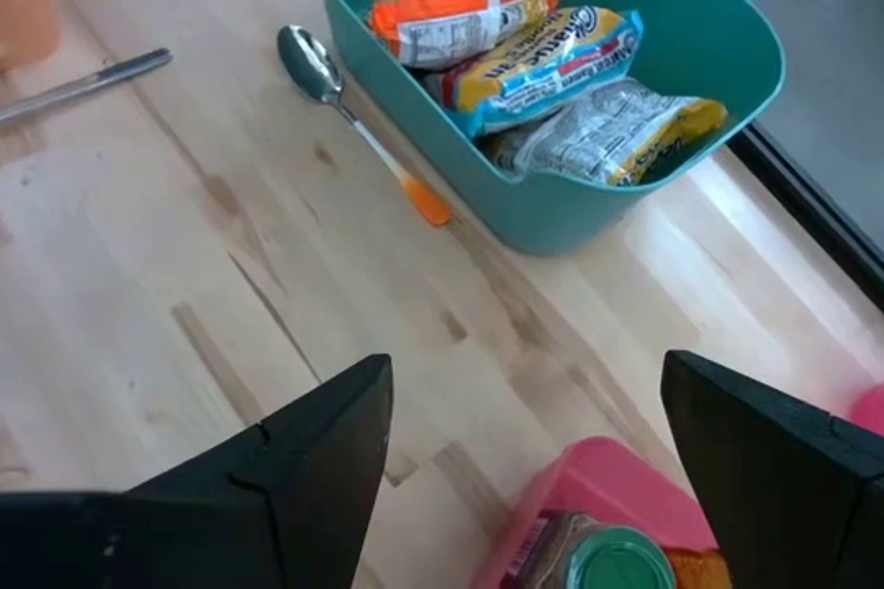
Check the distance from my fingertips to the spoon located at (x=318, y=69). (in meters) A rough figure will do.
Around 0.32 m.
